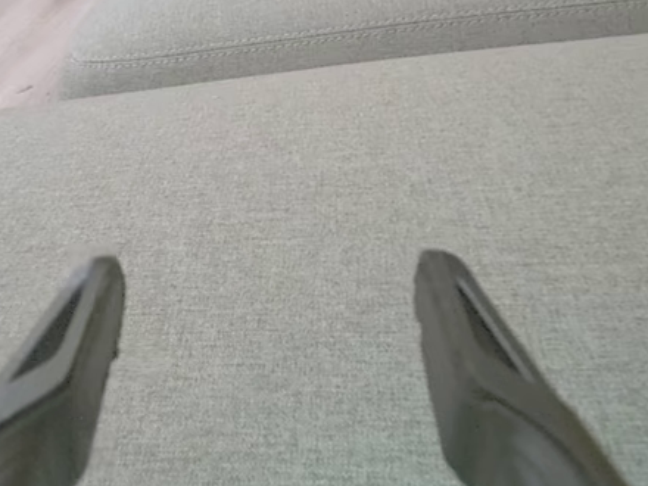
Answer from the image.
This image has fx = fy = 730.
real distance point [421, 103] to point [495, 137] (centimeters) = 5.0
real distance point [96, 109] to point [143, 480] (centimeters) = 25.8
real distance point [59, 327] to point [292, 389] (centimeters) = 11.5
estimated depth of point [59, 327] (centimeters) = 9.0
sensor-to-point [292, 389] distance (centimeters) = 19.9
larger camera distance point [143, 480] or point [421, 103] = point [421, 103]
camera-to-point [495, 137] distance (centimeters) = 29.7
distance from camera to point [122, 410] (centimeters) = 19.9
